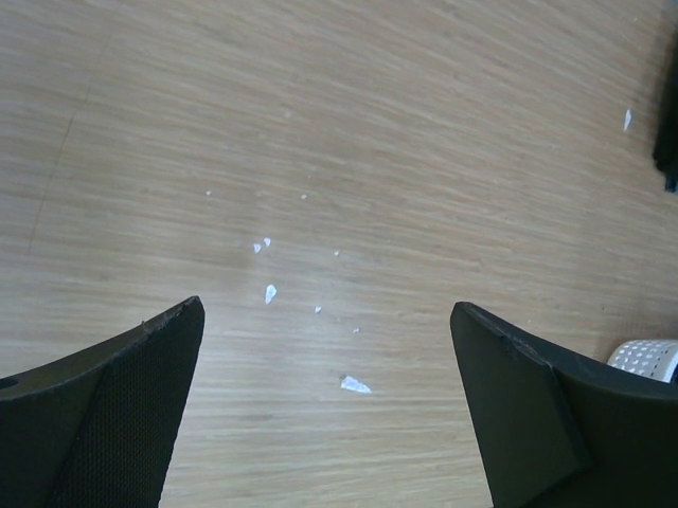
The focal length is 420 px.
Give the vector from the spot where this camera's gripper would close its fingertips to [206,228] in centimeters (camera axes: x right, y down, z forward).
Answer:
(-10.5, -4.1, 18.6)

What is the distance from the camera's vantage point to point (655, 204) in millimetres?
590

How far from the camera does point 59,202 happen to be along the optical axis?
292 mm

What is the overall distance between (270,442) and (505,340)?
0.317 meters

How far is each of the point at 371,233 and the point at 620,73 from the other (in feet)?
1.417

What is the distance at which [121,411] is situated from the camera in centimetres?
8.9

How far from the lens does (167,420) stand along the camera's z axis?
115 millimetres

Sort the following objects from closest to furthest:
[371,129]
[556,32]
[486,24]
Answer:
1. [371,129]
2. [486,24]
3. [556,32]

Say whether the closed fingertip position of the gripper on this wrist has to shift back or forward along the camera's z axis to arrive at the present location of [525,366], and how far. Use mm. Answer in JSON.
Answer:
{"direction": "back", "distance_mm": 56}

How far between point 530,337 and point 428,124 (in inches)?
13.89

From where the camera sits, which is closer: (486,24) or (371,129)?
(371,129)

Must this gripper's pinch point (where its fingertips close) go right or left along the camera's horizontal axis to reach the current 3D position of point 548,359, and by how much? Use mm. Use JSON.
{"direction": "right", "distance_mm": 49}

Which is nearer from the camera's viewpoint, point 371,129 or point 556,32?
point 371,129

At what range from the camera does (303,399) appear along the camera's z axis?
0.378m

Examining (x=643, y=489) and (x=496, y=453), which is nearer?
(x=643, y=489)

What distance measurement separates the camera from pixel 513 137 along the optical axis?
0.469m

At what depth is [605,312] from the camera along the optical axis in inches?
21.86

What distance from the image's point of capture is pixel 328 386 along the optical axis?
388mm

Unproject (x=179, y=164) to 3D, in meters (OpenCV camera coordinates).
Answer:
(-0.126, -0.072, 0.324)

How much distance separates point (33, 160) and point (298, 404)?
0.281m

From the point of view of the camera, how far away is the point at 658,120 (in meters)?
0.585

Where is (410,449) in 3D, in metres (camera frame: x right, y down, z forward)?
(0.073, 0.201, 0.431)

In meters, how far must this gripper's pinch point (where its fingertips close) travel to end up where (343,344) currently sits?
0.252

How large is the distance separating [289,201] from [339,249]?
0.064 meters

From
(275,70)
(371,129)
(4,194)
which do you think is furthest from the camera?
(371,129)

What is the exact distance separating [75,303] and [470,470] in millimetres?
434

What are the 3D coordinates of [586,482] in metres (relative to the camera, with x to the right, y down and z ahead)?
(0.044, 0.040, 0.073)
